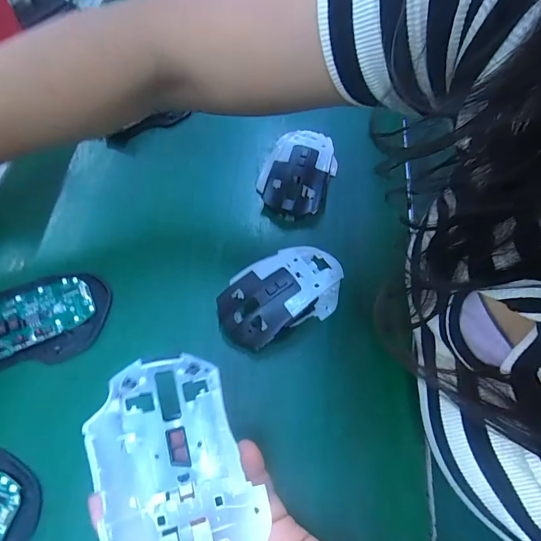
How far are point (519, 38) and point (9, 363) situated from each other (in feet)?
1.216

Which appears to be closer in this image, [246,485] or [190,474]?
[246,485]

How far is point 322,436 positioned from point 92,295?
0.752 feet

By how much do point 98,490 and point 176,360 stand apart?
0.066 m

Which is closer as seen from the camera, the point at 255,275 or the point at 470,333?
the point at 470,333

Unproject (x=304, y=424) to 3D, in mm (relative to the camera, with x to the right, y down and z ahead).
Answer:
(30, 138, 318)

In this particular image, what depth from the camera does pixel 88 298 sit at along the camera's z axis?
11.84 inches

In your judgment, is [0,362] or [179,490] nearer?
[179,490]

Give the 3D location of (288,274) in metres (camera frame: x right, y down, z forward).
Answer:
(0.014, 0.005, 0.296)

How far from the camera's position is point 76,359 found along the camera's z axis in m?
0.286

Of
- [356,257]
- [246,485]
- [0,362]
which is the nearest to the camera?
[246,485]

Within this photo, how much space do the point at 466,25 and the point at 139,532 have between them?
28.3 cm

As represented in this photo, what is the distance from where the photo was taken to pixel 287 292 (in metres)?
0.288

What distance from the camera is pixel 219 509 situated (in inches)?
6.95

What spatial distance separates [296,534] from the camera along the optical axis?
178 mm

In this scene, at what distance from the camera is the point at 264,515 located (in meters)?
0.157

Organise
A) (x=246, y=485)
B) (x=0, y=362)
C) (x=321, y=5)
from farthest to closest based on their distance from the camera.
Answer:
(x=0, y=362)
(x=321, y=5)
(x=246, y=485)

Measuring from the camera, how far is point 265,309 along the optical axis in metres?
0.286

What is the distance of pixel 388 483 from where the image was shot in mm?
281

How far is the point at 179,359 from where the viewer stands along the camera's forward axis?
0.189 m

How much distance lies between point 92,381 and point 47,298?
7.7 centimetres

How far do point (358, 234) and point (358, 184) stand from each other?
5.5 cm

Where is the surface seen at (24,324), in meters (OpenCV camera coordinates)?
(-0.193, 0.044, 0.284)
